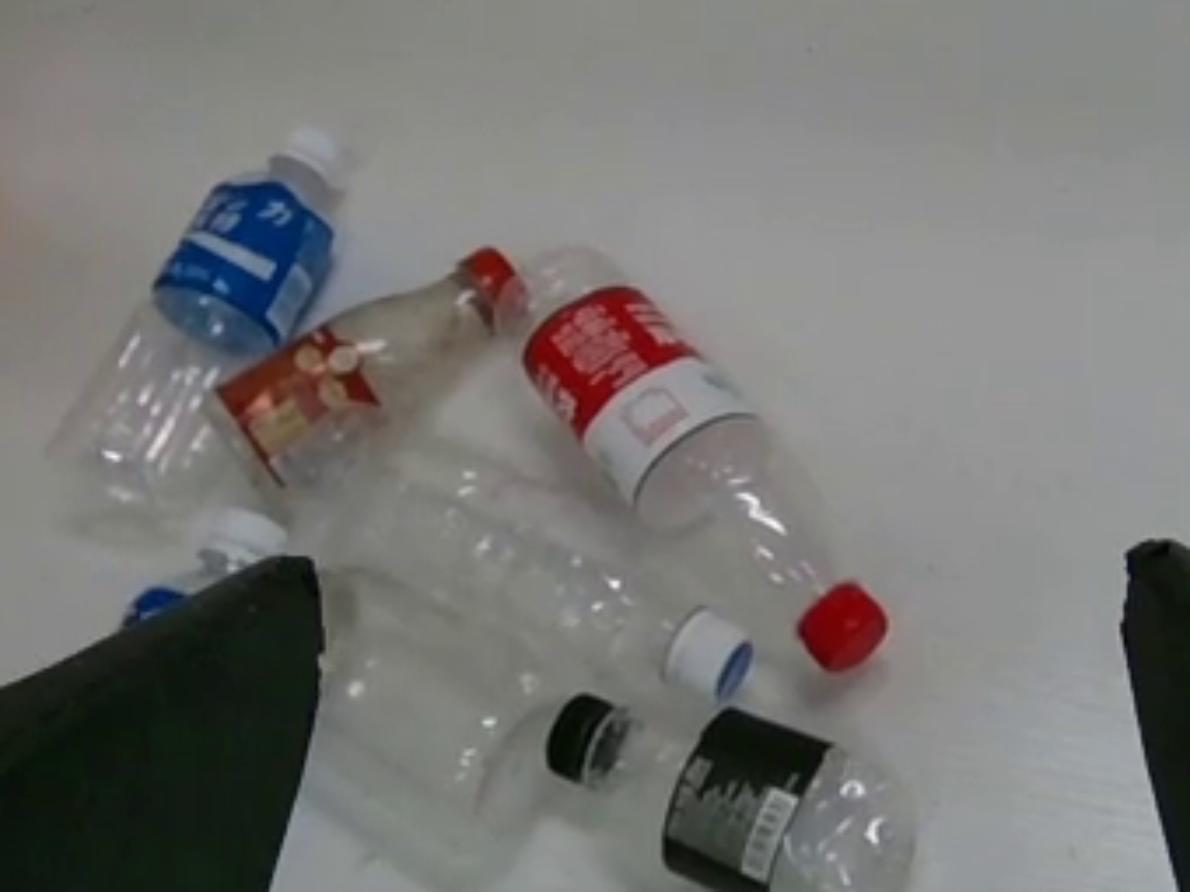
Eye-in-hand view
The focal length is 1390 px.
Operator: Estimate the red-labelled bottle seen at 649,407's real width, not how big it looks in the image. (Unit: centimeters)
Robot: 5.9 cm
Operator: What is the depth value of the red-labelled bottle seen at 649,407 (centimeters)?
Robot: 54.6 cm
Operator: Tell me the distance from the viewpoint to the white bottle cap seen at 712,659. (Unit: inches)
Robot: 19.9 in
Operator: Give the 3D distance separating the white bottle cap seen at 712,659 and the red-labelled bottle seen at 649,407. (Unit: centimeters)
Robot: 10.4 cm
